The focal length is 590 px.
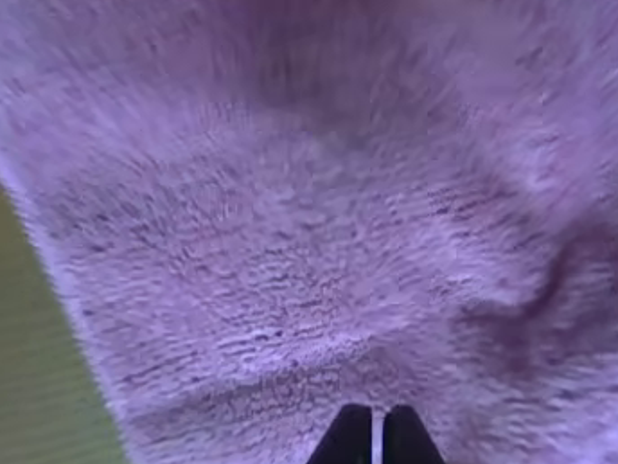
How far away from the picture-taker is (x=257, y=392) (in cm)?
16.8

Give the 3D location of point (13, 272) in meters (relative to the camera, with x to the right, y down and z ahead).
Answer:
(-0.077, 0.011, 0.163)

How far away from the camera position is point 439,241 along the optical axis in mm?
152

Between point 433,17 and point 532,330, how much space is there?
8.8 centimetres

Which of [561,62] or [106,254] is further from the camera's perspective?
[106,254]

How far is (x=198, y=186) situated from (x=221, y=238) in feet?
0.048

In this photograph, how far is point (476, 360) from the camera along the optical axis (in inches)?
6.33

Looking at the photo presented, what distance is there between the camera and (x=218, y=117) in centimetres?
14.8

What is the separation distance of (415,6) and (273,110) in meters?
0.043

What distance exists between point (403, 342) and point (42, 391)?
0.102 meters

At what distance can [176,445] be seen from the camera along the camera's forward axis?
174 mm

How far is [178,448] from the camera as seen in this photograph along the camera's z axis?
0.572 ft

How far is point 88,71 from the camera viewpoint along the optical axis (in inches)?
5.78

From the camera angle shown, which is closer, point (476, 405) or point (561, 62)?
point (561, 62)

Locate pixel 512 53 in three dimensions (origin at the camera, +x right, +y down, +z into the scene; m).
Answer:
(0.050, -0.044, 0.138)

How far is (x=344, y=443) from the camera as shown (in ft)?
0.253

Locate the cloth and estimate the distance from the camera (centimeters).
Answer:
[478, 171], 14.7 centimeters
